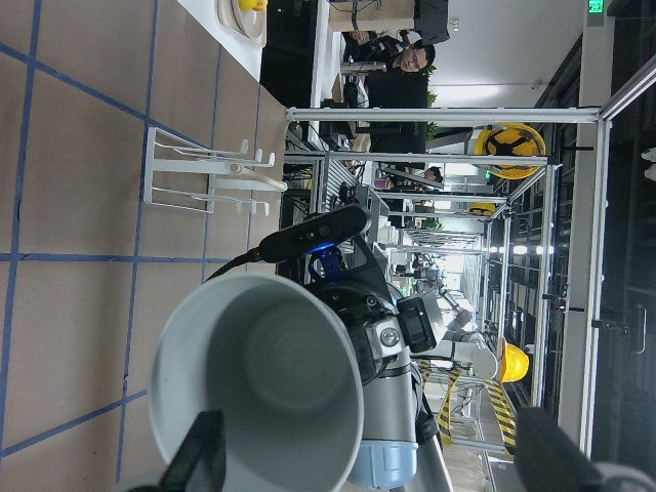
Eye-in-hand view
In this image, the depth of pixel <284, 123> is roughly 146.3cm.
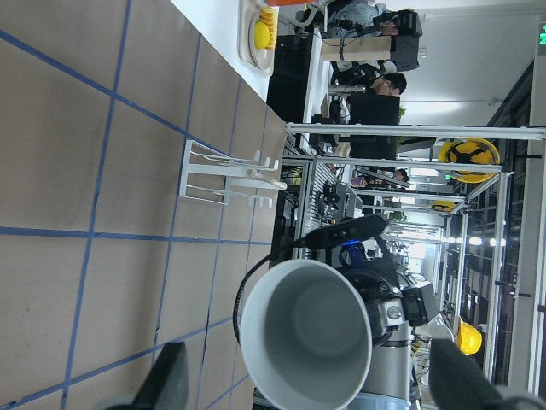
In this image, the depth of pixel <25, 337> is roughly 54.7cm.
